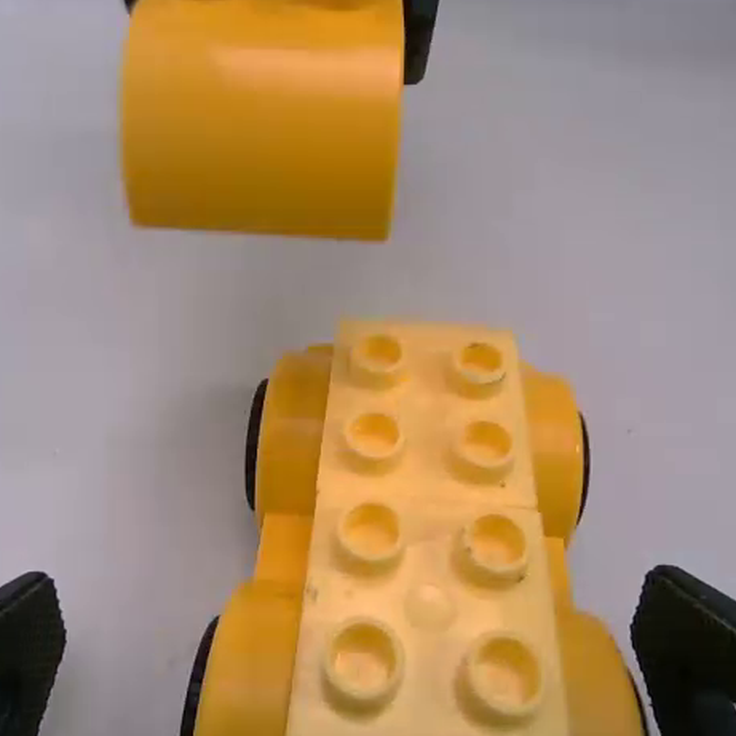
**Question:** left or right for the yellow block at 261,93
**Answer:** Relative to the gripper, the yellow block at 261,93 is on the left.

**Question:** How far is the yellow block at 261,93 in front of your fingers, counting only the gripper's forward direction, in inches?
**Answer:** Looking down the gripper's axis, the fingertips are behind the yellow block at 261,93 by 0.5 in.

